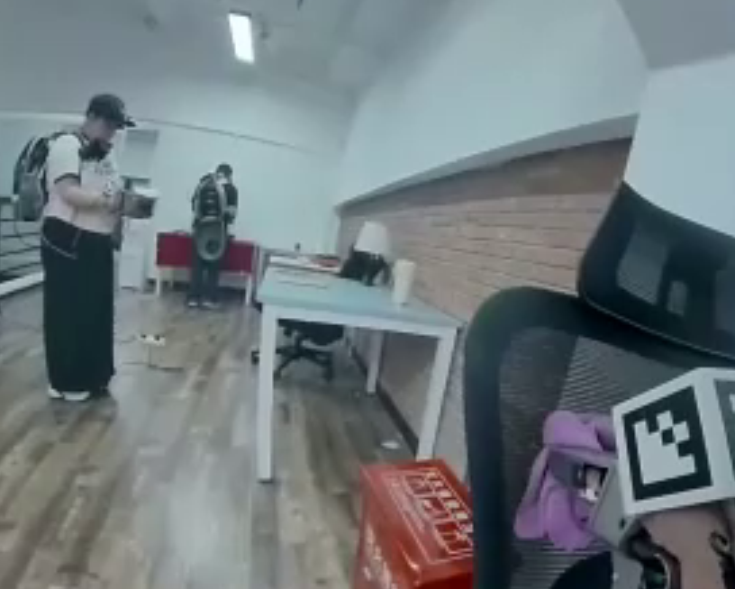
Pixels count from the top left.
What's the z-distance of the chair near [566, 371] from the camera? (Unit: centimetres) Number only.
35.6
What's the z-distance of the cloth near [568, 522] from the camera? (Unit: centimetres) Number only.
26.8
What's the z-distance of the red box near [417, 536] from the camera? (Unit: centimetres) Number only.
62.2
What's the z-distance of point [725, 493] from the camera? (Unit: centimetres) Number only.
11.5
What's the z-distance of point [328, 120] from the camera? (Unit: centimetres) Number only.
523.7
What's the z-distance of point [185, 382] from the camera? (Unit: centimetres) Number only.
266.2
